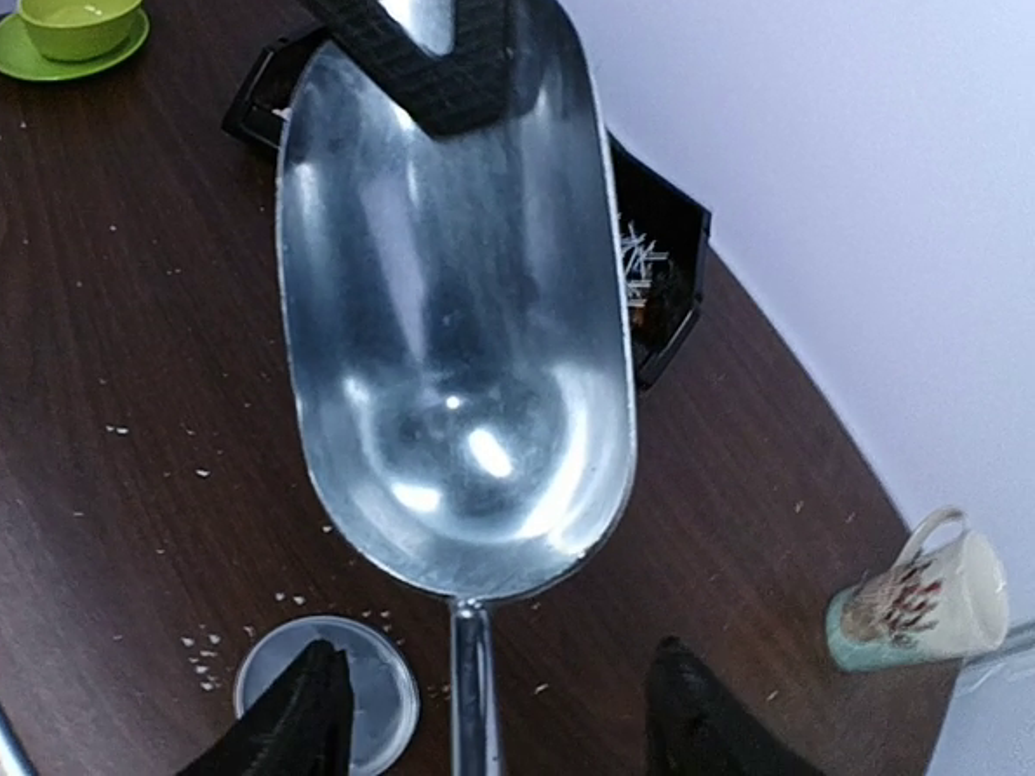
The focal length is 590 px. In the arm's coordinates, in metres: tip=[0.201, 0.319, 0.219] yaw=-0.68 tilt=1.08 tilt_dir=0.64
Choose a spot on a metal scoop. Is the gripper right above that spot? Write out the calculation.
Metal scoop: at (453, 293)
Spot straight below the gripper: (323, 692)
Error right in the image ≈ -0.015 m (measured in the arm's xy plane; from this camera angle, the point appears right of the landing spot)
Error up in the image ≈ 0.068 m
Image right, in the arm's axes = (cos(yaw), sin(yaw)) = (cos(-0.68), sin(-0.68)) = (0.778, -0.629)
Image up, in the arm's axes = (-sin(yaw), cos(yaw)) = (0.629, 0.778)
Move = error right × image right + error up × image up = -0.015 × (0.778, -0.629) + 0.068 × (0.629, 0.778) = (0.031, 0.062) m
Target = tip + move = (0.201, 0.319) + (0.031, 0.062) = (0.232, 0.381) m
Distance to move = √(0.031² + 0.062²) = 0.069 m
Lined up (within 0.02 m)? 0.069 ≥ 0.02, so no
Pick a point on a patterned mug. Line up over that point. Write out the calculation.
Patterned mug: at (936, 606)
Spot straight below the gripper: (323, 692)
Error right in the image ≈ 0.390 m
Error up in the image ≈ 0.018 m
Image right, in the arm's axes = (cos(yaw), sin(yaw)) = (cos(-0.68), sin(-0.68)) = (0.778, -0.629)
Image up, in the arm's axes = (-sin(yaw), cos(yaw)) = (0.629, 0.778)
Move = error right × image right + error up × image up = 0.390 × (0.778, -0.629) + 0.018 × (0.629, 0.778) = (0.315, -0.231) m
Target = tip + move = (0.201, 0.319) + (0.315, -0.231) = (0.516, 0.088) m
Distance to move = √(0.315² + (-0.231)²) = 0.391 m
Lined up before moving (within 0.02 m)? 0.391 ≥ 0.02, so no
